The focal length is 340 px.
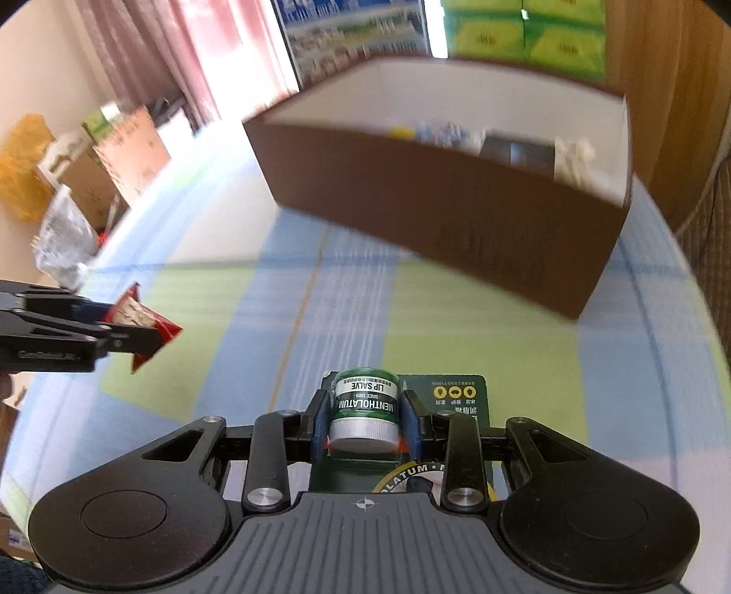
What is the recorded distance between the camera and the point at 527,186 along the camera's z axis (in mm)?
170

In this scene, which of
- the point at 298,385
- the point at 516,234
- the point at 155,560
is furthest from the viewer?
the point at 298,385

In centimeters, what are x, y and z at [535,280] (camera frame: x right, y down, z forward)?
(12.3, -2.6, 22.4)

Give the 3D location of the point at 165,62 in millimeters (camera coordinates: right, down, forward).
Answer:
(-971, -1232, 1099)

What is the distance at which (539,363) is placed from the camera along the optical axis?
0.223 meters

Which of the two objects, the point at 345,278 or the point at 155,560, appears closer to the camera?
the point at 155,560

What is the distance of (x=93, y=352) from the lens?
14.8 cm

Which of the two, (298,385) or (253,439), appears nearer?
(253,439)

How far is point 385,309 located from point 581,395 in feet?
0.549

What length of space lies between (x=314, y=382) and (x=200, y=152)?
567 mm

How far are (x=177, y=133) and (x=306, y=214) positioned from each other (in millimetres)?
1384

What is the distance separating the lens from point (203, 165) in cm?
52.3

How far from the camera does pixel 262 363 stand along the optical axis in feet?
0.883

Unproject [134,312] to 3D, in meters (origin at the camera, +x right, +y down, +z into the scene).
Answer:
(-0.170, -0.002, 0.210)

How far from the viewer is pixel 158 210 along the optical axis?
46.8 cm

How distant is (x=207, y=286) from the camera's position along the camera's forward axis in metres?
0.340

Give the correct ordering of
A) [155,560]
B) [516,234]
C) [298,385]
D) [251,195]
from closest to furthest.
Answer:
[155,560], [516,234], [298,385], [251,195]

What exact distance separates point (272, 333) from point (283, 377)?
0.152ft

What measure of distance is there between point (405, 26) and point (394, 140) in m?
0.375

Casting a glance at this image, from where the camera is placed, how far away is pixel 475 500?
5.6 centimetres

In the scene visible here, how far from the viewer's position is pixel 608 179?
1.028ft

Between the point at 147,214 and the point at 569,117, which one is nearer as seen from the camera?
the point at 569,117

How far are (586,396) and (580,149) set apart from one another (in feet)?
0.859
